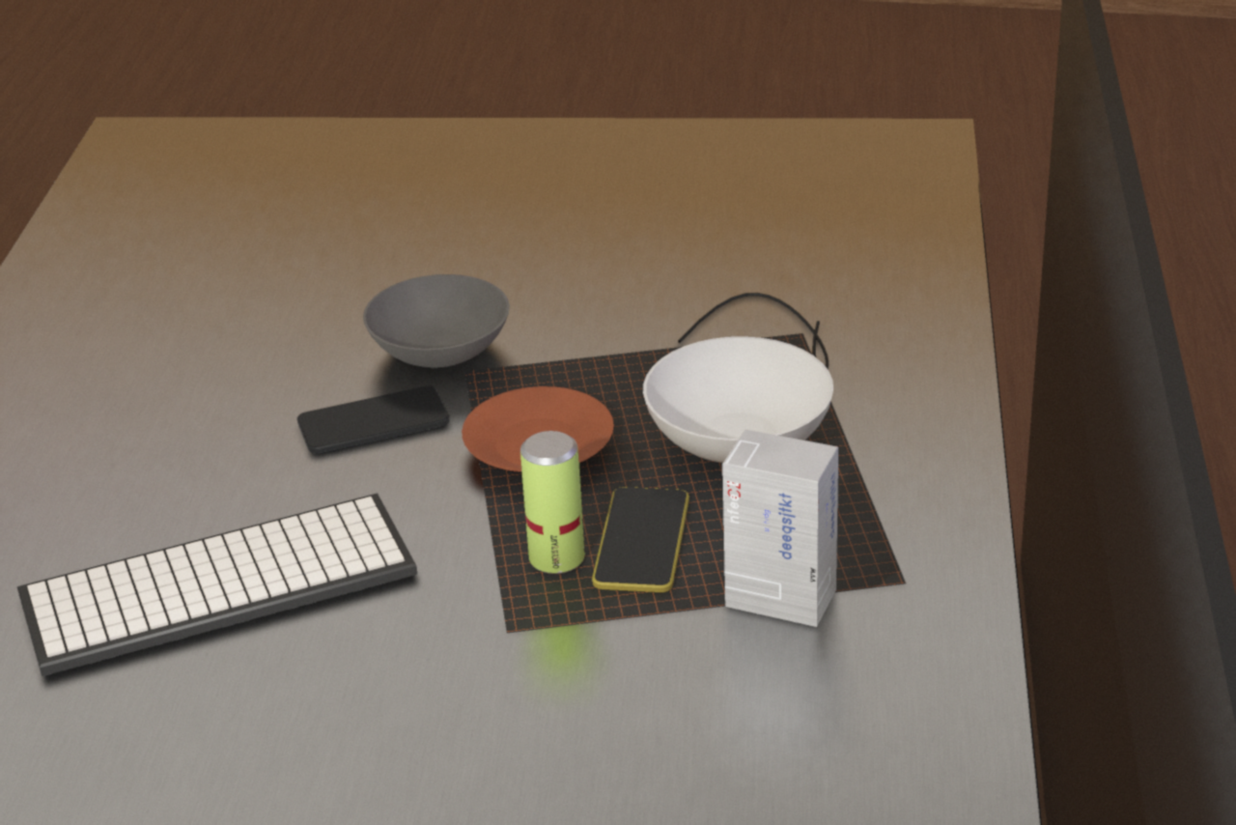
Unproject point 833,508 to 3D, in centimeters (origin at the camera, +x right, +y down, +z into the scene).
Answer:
(19.5, 8.7, 199.0)

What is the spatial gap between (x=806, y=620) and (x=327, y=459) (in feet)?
1.83

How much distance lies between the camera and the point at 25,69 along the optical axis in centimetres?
488.5

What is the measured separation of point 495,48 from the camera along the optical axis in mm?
4869

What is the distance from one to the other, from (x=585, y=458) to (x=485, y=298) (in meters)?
0.33

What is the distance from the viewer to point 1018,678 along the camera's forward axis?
1.94 m

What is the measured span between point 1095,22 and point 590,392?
71.6 cm

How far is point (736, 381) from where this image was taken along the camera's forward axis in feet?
7.61

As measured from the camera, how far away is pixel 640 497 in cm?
217.7

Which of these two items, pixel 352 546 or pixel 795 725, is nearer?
pixel 795 725

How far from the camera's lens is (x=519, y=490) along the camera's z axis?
221.1 centimetres

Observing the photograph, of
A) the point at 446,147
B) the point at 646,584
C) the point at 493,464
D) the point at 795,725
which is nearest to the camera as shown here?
the point at 795,725

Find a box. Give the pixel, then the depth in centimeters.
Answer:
(780, 526), 196.4 centimeters

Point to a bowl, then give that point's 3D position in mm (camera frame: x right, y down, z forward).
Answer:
(736, 393), at (124, -20, 2317)

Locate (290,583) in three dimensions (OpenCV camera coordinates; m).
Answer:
(-0.309, 0.161, 2.074)

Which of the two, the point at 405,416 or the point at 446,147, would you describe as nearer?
the point at 405,416

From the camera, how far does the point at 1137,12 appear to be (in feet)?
16.00

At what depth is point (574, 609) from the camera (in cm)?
204.9

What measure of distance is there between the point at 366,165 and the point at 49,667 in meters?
1.01
